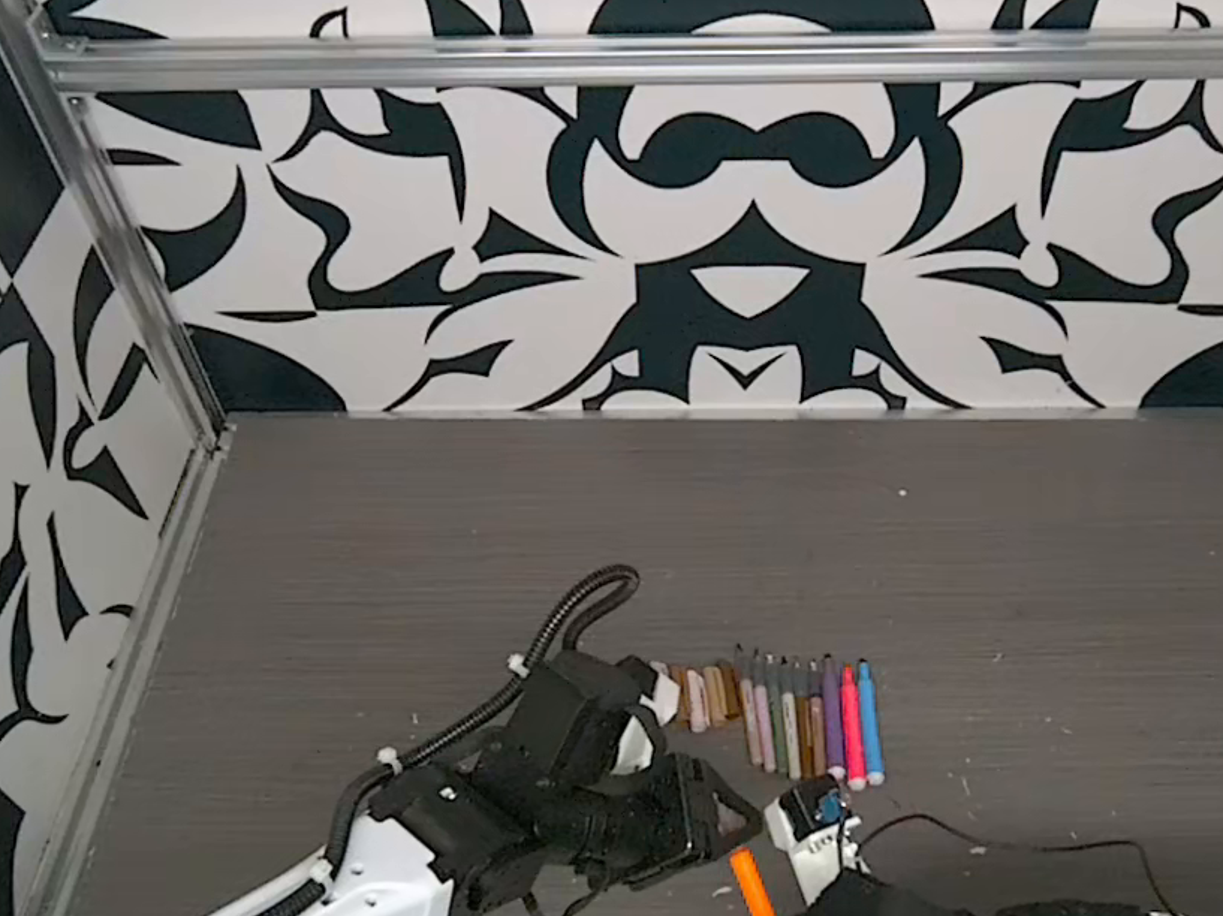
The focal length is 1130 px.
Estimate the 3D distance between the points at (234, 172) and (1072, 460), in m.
0.905
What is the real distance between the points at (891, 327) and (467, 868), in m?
0.796
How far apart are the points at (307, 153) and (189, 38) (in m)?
0.127
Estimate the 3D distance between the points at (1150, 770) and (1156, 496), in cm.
35.0
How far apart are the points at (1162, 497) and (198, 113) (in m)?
1.013
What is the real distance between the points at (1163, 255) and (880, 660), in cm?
50.3
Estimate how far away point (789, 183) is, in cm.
106.2
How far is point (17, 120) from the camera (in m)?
0.959
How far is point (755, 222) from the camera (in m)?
1.100
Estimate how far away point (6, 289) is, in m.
0.935
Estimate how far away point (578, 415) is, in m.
1.273
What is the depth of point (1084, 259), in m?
1.141
